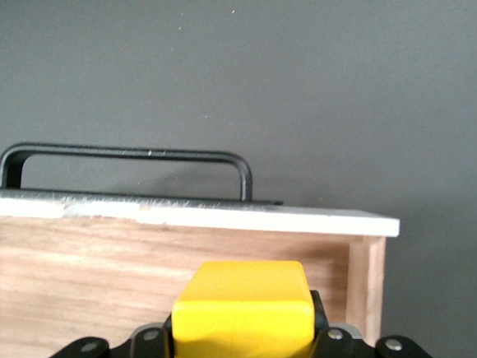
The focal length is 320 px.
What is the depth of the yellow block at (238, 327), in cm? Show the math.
Physical size: about 4.7 cm
Opposite edges: (173, 327), (313, 327)
Size in the image = 313 - 173 = 140 px
Depth = focal length * physical size / size in the image = 320 * 4.7 / 140 = 10.7 cm
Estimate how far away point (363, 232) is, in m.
0.169
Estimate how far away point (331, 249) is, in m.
0.239
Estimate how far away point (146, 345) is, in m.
0.109
